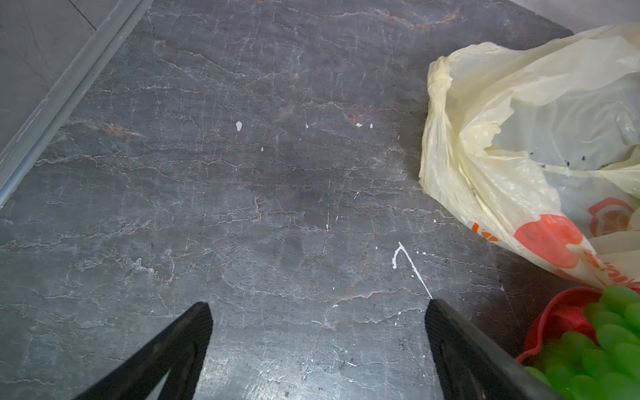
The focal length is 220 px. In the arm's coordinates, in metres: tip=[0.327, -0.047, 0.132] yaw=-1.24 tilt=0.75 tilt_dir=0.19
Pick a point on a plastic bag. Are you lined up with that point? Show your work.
Plastic bag: pixel (530, 164)
Where the gripper would land if lowered vertically: (301, 286)
Offset right in the picture ≈ 0.177 m
Offset up in the picture ≈ 0.089 m
Picture right, in the arm's axes = (cos(yaw), sin(yaw)) = (cos(-1.24), sin(-1.24)) = (0.325, -0.946)
Picture up, in the arm's axes = (-sin(yaw), cos(yaw)) = (0.946, 0.325)
Move = offset right × picture right + offset up × picture up = 0.177 × (0.325, -0.946) + 0.089 × (0.946, 0.325) = (0.142, -0.139) m
Target = tip + move = (0.327, -0.047) + (0.142, -0.139) = (0.469, -0.186) m
Distance to move = √(0.142² + (-0.139)²) = 0.199 m
Lined up (within 0.02 m)? 0.199 ≥ 0.02, so no
